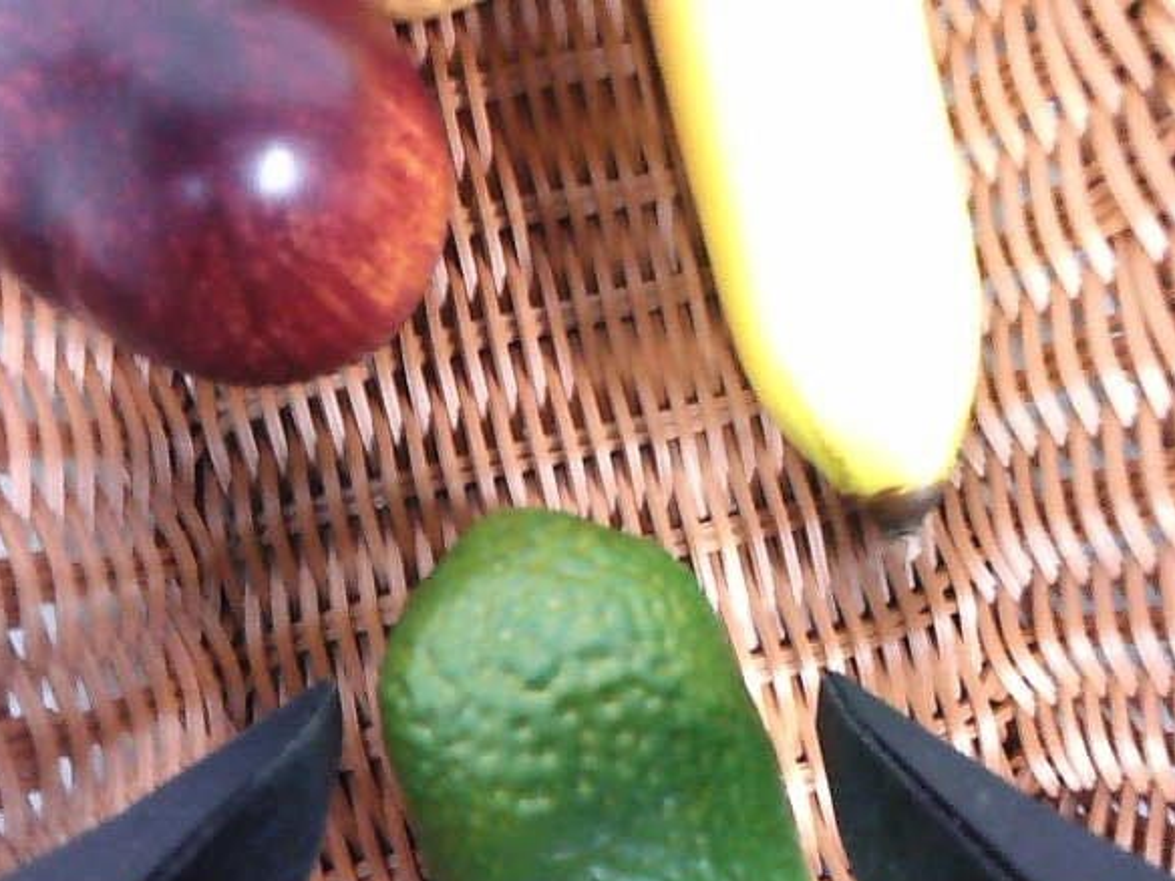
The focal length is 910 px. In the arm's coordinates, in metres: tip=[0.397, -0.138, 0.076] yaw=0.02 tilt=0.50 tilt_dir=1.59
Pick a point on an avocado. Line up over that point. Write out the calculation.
Avocado: pixel (586, 767)
Spot straight below the gripper: (589, 703)
Error right in the picture ~ 0.000 m
Error up in the picture ~ -0.006 m
Picture right, in the arm's axes = (cos(yaw), sin(yaw)) = (cos(0.02), sin(0.02)) = (1.000, 0.020)
Picture up, in the arm's axes = (-sin(yaw), cos(yaw)) = (-0.020, 1.000)
Move = error right * picture right + error up * picture up = 0.000 * (1.000, 0.020) + (-0.006) * (-0.020, 1.000) = (0.000, -0.006) m
Goal = tip + move = (0.397, -0.138) + (0.000, -0.006) = (0.397, -0.144) m
Distance to move = sqrt(0.000**2 + (-0.006)**2) = 0.006 m
Lined up before the move (within 0.02 m)? 0.006 < 0.02, so yes
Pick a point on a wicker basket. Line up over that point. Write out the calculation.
Wicker basket: pixel (586, 383)
Spot straight below the gripper: (589, 703)
Error right in the picture ~ 0.000 m
Error up in the picture ~ 0.055 m
Picture right, in the arm's axes = (cos(yaw), sin(yaw)) = (cos(0.02), sin(0.02)) = (1.000, 0.020)
Picture up, in the arm's axes = (-sin(yaw), cos(yaw)) = (-0.020, 1.000)
Move = error right * picture right + error up * picture up = 0.000 * (1.000, 0.020) + 0.055 * (-0.020, 1.000) = (-0.001, 0.055) m
Goal = tip + move = (0.397, -0.138) + (-0.001, 0.055) = (0.396, -0.083) m
Distance to move = sqrt((-0.001)**2 + 0.055**2) = 0.055 m
Lined up before the move (within 0.02 m)? 0.055 >= 0.02, so no
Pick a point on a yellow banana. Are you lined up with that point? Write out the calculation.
Yellow banana: pixel (827, 222)
Spot straight below the gripper: (589, 703)
Error right in the picture ~ 0.035 m
Error up in the picture ~ 0.068 m
Picture right, in the arm's axes = (cos(yaw), sin(yaw)) = (cos(0.02), sin(0.02)) = (1.000, 0.020)
Picture up, in the arm's axes = (-sin(yaw), cos(yaw)) = (-0.020, 1.000)
Move = error right * picture right + error up * picture up = 0.035 * (1.000, 0.020) + 0.068 * (-0.020, 1.000) = (0.034, 0.069) m
Goal = tip + move = (0.397, -0.138) + (0.034, 0.069) = (0.431, -0.069) m
Distance to move = sqrt(0.034**2 + 0.069**2) = 0.077 m
Lined up (within 0.02 m)? 0.077 >= 0.02, so no
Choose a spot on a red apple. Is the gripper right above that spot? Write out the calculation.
Red apple: pixel (186, 182)
Spot straight below the gripper: (589, 703)
Error right in the picture ~ -0.048 m
Error up in the picture ~ 0.064 m
Picture right, in the arm's axes = (cos(yaw), sin(yaw)) = (cos(0.02), sin(0.02)) = (1.000, 0.020)
Picture up, in the arm's axes = (-sin(yaw), cos(yaw)) = (-0.020, 1.000)
Move = error right * picture right + error up * picture up = -0.048 * (1.000, 0.020) + 0.064 * (-0.020, 1.000) = (-0.049, 0.063) m
Goal = tip + move = (0.397, -0.138) + (-0.049, 0.063) = (0.348, -0.075) m
Distance to move = sqrt((-0.049)**2 + 0.063**2) = 0.080 m
Lined up (within 0.02 m)? 0.080 >= 0.02, so no
